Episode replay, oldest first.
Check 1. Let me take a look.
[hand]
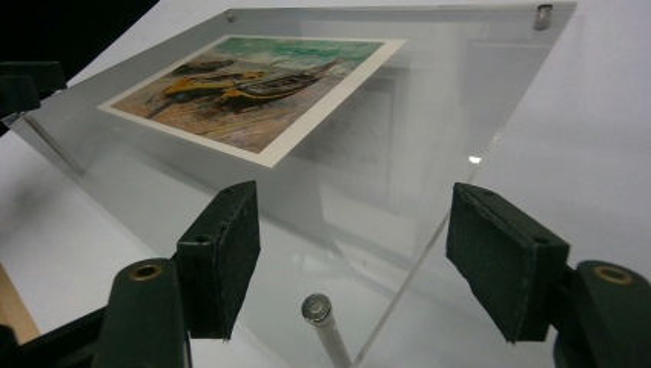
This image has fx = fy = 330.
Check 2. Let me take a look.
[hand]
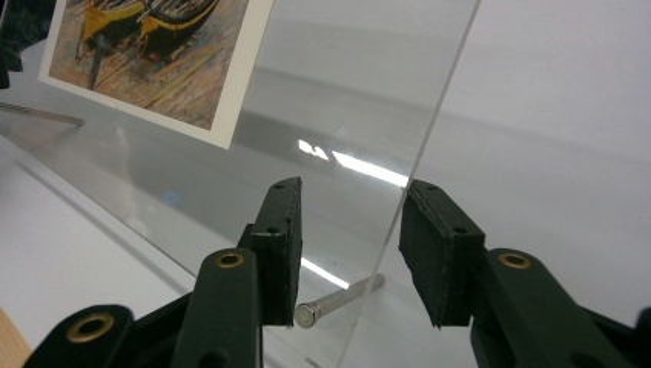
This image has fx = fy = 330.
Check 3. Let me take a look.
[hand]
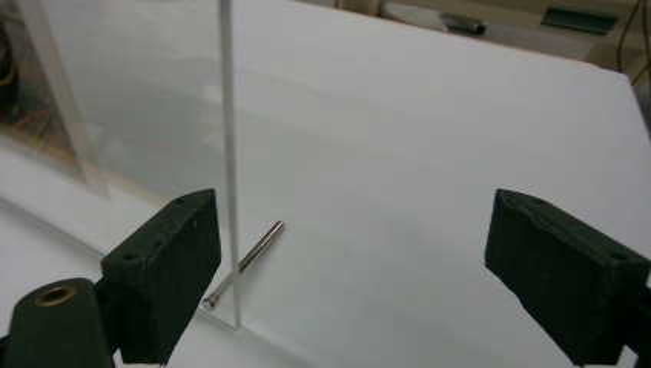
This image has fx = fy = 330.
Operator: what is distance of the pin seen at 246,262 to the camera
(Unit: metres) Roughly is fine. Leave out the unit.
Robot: 0.20
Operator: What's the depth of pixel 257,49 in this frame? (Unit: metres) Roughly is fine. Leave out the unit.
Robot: 0.39
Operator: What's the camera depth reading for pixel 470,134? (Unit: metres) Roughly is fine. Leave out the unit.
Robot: 0.29
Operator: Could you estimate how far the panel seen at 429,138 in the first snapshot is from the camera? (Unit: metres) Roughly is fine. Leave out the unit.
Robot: 0.19
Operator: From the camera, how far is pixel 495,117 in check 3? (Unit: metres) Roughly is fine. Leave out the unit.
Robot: 0.31
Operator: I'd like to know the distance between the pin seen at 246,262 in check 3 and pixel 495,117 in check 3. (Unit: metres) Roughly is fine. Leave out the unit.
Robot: 0.26
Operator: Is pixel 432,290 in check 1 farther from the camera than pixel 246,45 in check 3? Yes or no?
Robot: no
